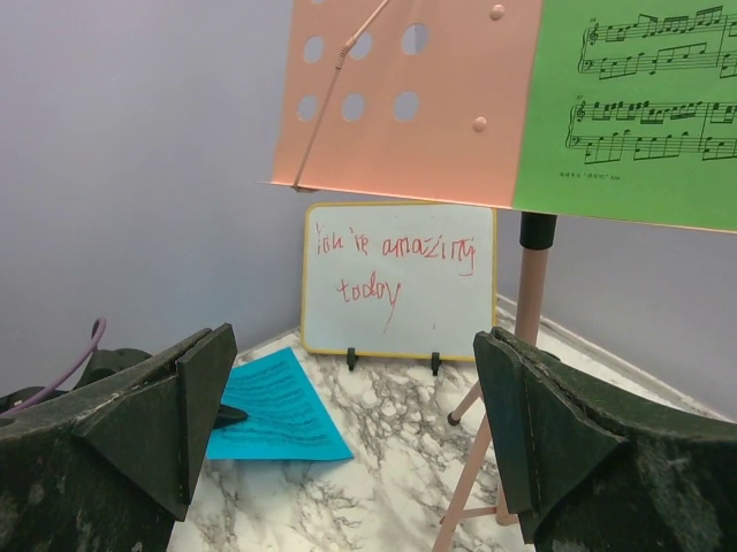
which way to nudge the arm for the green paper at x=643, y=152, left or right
right
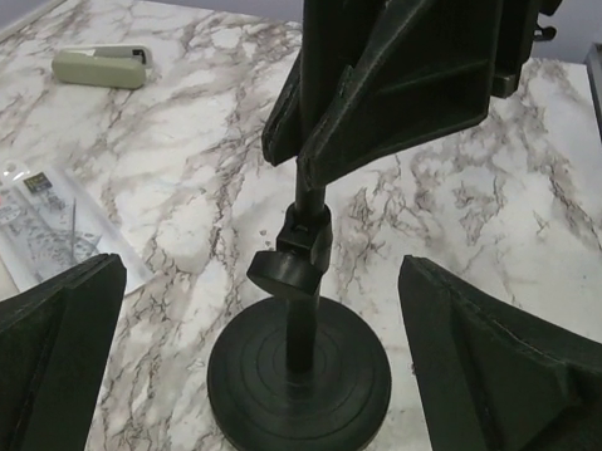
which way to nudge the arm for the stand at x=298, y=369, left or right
right
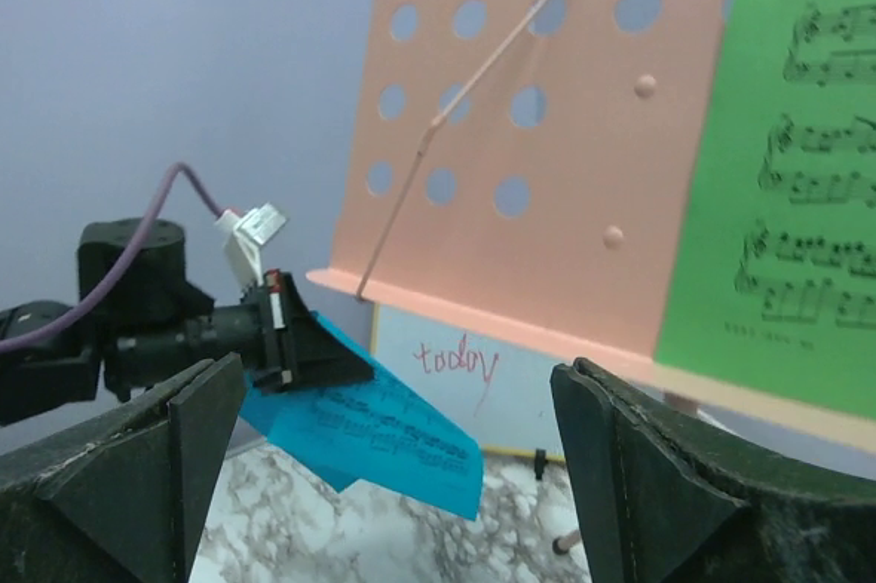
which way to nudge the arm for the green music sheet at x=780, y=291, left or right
right
